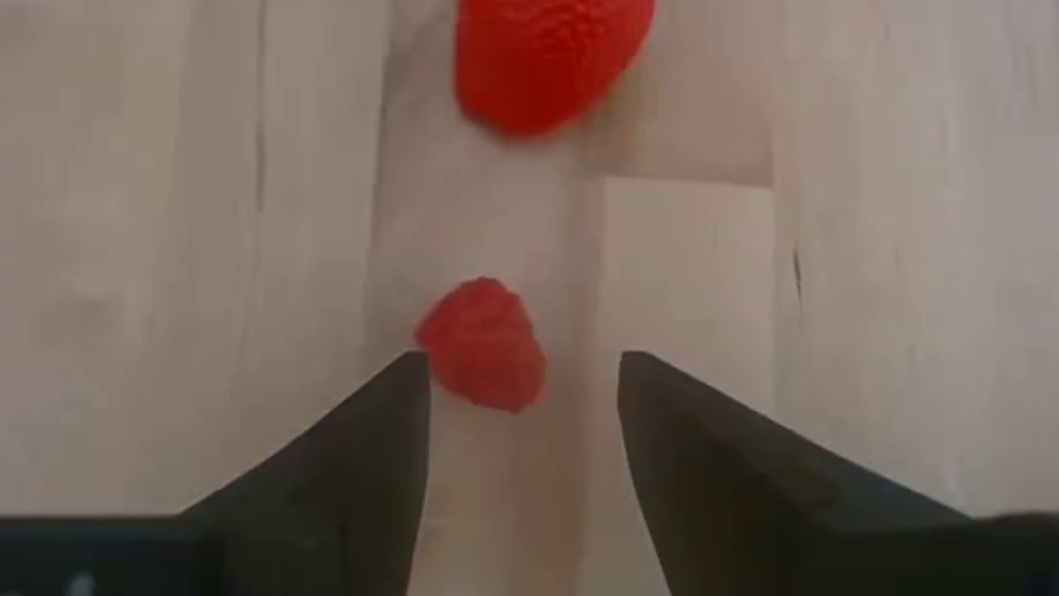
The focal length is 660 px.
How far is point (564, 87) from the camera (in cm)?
13.3
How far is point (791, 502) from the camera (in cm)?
6.1
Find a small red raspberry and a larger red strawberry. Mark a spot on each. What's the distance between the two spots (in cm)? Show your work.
Small red raspberry: at (482, 342), depth ≈ 12.9 cm
Larger red strawberry: at (552, 19), depth ≈ 12.4 cm
Difference across the image ≈ 6.3 cm
Depth difference = 12.9 - 12.4 = 0.5 cm
Straight-line distance = sqrt(difference across the image^2 + depth difference^2) = sqrt(6.3^2 + 0.5^2) = 6.3 cm
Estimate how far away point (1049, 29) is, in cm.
16.1
